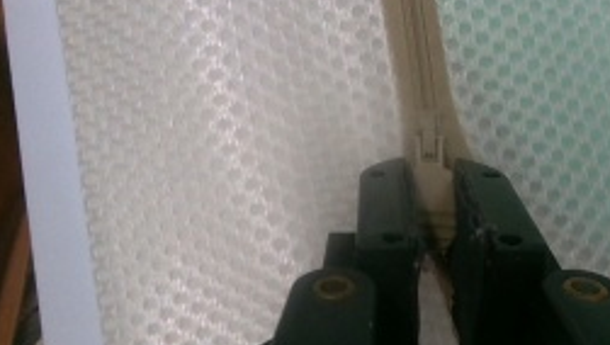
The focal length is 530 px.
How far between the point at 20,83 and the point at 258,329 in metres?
0.084

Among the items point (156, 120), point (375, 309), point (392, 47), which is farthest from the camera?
point (156, 120)

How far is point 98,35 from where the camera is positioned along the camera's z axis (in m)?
0.138

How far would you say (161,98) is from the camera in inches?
5.30

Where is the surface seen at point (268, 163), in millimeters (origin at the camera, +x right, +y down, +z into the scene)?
(-8, -2, 130)

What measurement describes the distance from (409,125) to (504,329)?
0.046 meters

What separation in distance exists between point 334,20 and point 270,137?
33 mm

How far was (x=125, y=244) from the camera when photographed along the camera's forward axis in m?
0.130

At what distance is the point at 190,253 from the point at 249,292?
1.7cm

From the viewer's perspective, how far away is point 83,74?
138 mm

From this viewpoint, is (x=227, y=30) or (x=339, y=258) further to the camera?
(x=227, y=30)

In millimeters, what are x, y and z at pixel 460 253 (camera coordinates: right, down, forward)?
(26, 14, 86)

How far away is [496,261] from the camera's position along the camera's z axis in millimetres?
70

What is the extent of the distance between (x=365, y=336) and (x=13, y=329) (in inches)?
7.09

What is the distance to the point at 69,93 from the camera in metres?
0.137

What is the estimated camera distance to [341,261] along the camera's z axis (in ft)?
0.263

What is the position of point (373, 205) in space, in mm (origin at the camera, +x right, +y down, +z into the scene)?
(11, 5, 86)

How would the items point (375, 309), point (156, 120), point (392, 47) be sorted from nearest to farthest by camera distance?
1. point (375, 309)
2. point (392, 47)
3. point (156, 120)

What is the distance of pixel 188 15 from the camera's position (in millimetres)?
137

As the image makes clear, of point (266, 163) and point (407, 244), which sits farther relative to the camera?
point (266, 163)

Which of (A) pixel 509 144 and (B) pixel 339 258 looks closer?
(B) pixel 339 258

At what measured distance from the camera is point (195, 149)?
5.20 inches
